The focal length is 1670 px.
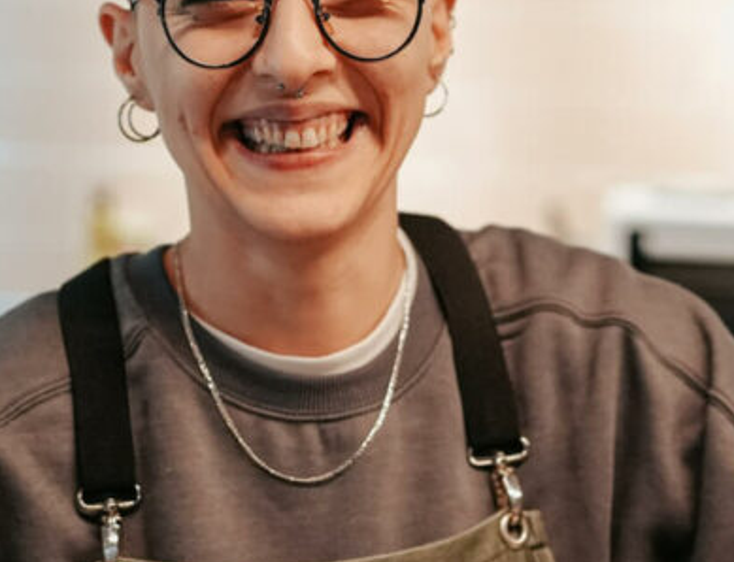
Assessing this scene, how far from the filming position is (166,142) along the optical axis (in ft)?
4.40

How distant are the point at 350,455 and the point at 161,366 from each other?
168 mm

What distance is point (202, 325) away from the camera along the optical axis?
136 centimetres

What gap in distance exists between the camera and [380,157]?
1.30 m

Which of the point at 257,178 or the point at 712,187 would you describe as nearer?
the point at 257,178

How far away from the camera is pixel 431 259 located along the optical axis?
1446 millimetres

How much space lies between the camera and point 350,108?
50.3 inches

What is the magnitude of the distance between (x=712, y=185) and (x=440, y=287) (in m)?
1.77

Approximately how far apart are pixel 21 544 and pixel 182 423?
0.15 meters

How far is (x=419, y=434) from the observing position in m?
1.35

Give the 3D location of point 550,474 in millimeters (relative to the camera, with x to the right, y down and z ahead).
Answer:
(150, 158, 1371)

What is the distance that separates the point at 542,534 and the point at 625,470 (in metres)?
0.10

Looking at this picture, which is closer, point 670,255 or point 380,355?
point 380,355

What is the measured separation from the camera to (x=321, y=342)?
1357mm

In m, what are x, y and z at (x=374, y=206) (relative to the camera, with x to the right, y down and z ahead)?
(0.01, -0.06, 1.34)

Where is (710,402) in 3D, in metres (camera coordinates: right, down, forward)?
(0.28, 0.10, 1.37)

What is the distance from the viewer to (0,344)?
1.33 meters

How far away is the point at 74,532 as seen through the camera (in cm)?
127

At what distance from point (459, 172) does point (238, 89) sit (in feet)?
6.68

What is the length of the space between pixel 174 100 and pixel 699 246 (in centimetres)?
168

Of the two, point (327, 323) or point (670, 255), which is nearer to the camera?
point (327, 323)
